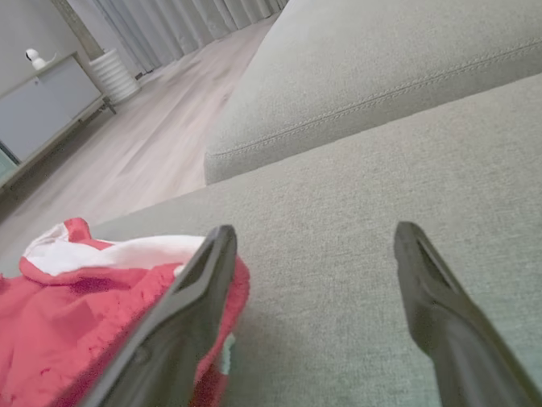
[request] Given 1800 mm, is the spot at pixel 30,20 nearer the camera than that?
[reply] no
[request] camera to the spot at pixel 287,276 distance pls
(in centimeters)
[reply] Maybe 20.9 cm.
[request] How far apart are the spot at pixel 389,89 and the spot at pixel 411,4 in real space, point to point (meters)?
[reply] About 0.198 m, straight-line.
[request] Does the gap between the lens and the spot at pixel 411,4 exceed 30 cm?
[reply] yes
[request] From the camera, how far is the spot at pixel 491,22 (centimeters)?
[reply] The depth is 42.3 cm.
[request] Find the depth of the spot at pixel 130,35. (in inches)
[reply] About 147.9 in.
